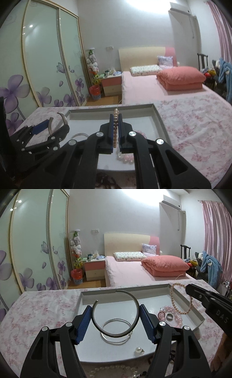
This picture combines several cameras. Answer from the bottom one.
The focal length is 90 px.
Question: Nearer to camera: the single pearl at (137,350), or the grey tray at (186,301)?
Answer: single pearl

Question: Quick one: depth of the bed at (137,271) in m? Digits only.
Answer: 1.31

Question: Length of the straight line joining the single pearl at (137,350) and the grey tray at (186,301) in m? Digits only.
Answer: 0.22

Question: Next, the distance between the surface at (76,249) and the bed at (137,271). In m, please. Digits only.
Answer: 1.41

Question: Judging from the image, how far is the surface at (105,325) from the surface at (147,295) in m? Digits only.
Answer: 0.18

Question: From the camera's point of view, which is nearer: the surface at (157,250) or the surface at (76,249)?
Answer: surface at (76,249)

